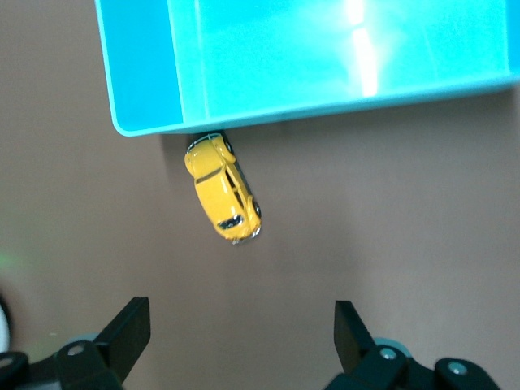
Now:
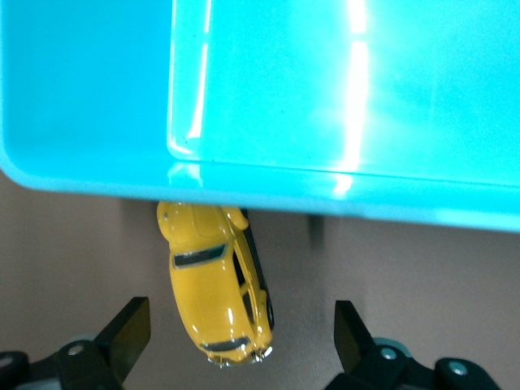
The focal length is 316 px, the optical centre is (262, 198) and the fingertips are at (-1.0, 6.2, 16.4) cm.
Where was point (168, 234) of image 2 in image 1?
[191, 171]
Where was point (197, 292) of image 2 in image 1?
[209, 193]
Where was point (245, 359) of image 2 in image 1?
[246, 236]
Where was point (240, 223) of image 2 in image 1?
[230, 158]
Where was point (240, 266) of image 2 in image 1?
[231, 178]
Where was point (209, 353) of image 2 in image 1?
[223, 231]
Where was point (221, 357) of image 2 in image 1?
[232, 235]
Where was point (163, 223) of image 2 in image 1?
[188, 165]
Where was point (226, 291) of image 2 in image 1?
[224, 190]
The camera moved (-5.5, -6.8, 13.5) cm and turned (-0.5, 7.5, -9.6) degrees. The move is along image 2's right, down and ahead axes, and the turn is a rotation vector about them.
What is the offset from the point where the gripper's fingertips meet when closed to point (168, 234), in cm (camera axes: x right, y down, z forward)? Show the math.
Match in image 1: (191, 171)
Lens distortion: small
With the camera's turn undone = (191, 171) rotated by (0.5, -7.5, 9.6) degrees = (152, 152)
Disparity in y = 152 − 234 = -82 px
Pixels from centre = 152 − 198 = -46 px
Depth = (focal length × move down − pixels from centre × move ahead) ÷ disparity = (316 × (-6.8) − (-46) × 13.5) ÷ (-82) = (-2148.8 − (-621)) ÷ (-82) = -1527.8 ÷ (-82) = 18.6 cm
Right of the camera = (x − centre x) × depth ÷ focal length = (168 − 262) × 18.6 ÷ 316 = -5.5 cm
Down from the camera = (y − centre y) × depth ÷ focal length = (234 − 198) × 18.6 ÷ 316 = 2.1 cm
From the fingertips = (right, down, depth) − fingertips = (-5.5, 2.1, 18.6) − (-1.0, 6.2, 16.4) = (-4.5, -4.1, 2.2) cm
Between the fingers? no
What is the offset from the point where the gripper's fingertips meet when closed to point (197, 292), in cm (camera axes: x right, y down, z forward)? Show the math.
Match in image 1: (209, 193)
Lens distortion: small
With the camera's turn undone = (209, 193) rotated by (0.5, -7.5, 9.6) degrees = (167, 177)
Disparity in y = 177 − 292 = -115 px
Pixels from centre = 177 − 198 = -21 px
Depth = (focal length × move down − pixels from centre × move ahead) ÷ disparity = (316 × (-6.8) − (-21) × 13.5) ÷ (-115) = (-2148.8 − (-283.5)) ÷ (-115) = -1865.3 ÷ (-115) = 16.2 cm
Right of the camera = (x − centre x) × depth ÷ focal length = (197 − 262) × 16.2 ÷ 316 = -3.3 cm
Down from the camera = (y − centre y) × depth ÷ focal length = (292 − 198) × 16.2 ÷ 316 = 4.8 cm
From the fingertips = (right, down, depth) − fingertips = (-3.3, 4.8, 16.2) − (-1.0, 6.2, 16.4) = (-2.3, -1.4, -0.2) cm
Between the fingers? maybe
